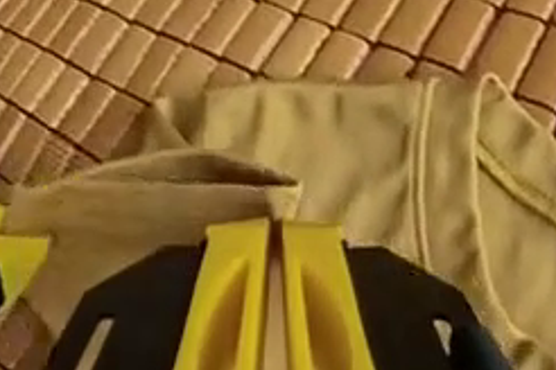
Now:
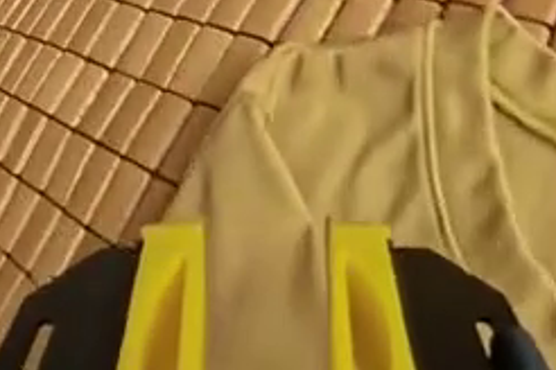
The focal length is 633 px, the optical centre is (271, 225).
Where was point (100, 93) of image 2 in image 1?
[80, 98]
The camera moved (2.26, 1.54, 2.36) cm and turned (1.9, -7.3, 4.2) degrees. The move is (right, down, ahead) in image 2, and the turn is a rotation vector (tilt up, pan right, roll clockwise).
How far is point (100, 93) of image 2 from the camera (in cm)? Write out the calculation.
In image 1: (80, 98)
Lens distortion: too large to triangulate
Depth by eye: about 29.0 cm
